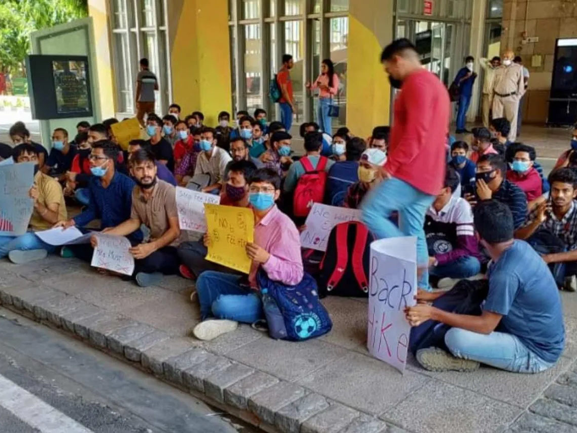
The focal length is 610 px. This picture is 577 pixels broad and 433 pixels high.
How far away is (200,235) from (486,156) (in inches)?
111

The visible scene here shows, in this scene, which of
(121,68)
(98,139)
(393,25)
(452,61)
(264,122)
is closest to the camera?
(98,139)

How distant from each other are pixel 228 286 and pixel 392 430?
1696 mm

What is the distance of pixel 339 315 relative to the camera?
424 cm

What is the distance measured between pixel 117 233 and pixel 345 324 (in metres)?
2.12

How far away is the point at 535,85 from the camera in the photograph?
1541cm

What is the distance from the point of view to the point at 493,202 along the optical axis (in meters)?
3.19

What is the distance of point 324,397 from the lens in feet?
10.4

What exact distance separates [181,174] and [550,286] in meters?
5.68

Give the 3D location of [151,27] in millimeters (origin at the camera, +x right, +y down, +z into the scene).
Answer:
(-3946, -5436, 17397)

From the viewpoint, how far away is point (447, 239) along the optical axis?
4871mm

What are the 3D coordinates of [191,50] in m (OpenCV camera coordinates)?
(-1.81, -3.07, 11.20)

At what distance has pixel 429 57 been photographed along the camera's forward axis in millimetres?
14669

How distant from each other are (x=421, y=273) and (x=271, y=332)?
3.58 feet

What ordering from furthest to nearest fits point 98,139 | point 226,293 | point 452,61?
point 452,61, point 98,139, point 226,293

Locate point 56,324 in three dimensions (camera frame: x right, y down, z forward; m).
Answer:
(-1.69, 0.79, 4.40)

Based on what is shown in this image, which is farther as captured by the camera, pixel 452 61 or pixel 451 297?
pixel 452 61

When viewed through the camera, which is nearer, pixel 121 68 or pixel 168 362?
pixel 168 362

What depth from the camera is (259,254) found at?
3.78 meters

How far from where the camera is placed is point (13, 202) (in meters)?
5.65

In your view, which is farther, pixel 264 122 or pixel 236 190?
pixel 264 122

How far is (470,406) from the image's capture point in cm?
305

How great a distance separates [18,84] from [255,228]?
3742cm
